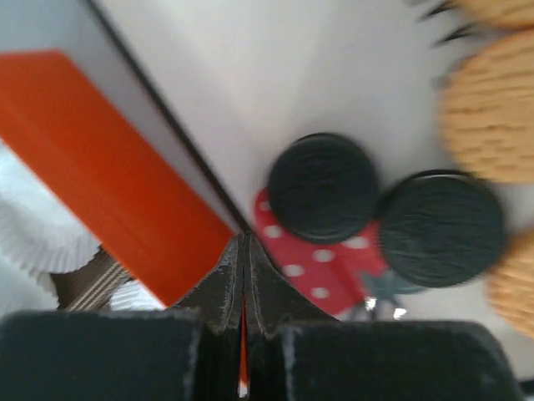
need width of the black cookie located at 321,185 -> 4.4 centimeters
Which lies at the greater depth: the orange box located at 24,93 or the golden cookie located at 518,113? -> the orange box
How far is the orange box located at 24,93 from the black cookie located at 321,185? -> 12.3 centimeters
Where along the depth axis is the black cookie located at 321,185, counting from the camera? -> 14.2 centimeters
